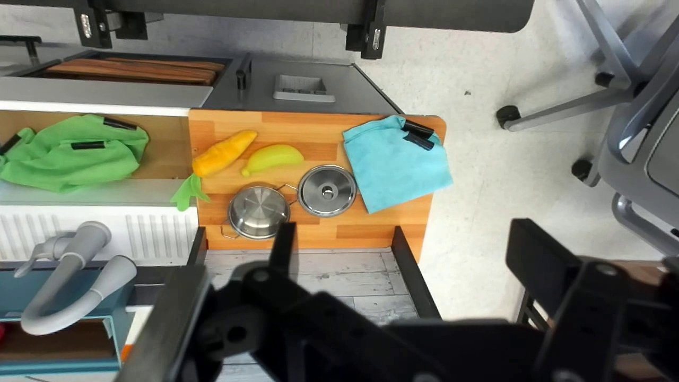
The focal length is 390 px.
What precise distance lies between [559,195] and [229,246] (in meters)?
1.135

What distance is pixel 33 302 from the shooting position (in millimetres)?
505

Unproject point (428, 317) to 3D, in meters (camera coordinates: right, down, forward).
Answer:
(0.107, 0.150, 0.469)

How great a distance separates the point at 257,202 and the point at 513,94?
0.880 m

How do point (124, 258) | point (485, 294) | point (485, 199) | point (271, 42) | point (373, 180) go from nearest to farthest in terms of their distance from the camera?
point (124, 258) < point (373, 180) < point (271, 42) < point (485, 199) < point (485, 294)

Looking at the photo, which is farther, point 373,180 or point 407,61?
point 407,61

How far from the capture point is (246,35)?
1042 millimetres

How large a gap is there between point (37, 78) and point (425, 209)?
0.713 metres

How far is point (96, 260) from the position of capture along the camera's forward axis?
66.5 cm

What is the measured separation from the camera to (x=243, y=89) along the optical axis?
70.0cm

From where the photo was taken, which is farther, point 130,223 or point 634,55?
point 634,55

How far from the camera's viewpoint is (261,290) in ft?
0.352

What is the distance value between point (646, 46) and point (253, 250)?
1236 millimetres

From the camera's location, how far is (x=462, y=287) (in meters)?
1.465

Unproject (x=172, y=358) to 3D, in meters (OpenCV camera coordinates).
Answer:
(-0.035, 0.035, 0.083)

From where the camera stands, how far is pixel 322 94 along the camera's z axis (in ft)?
2.274

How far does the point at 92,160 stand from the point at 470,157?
100.6 centimetres

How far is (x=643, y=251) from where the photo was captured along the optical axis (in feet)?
4.894

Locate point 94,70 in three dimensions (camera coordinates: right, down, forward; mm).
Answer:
(-480, -239, 762)

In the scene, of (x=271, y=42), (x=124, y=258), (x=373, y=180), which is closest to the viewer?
(x=124, y=258)

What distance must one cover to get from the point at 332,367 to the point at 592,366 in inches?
1.98

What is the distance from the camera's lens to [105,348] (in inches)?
22.37
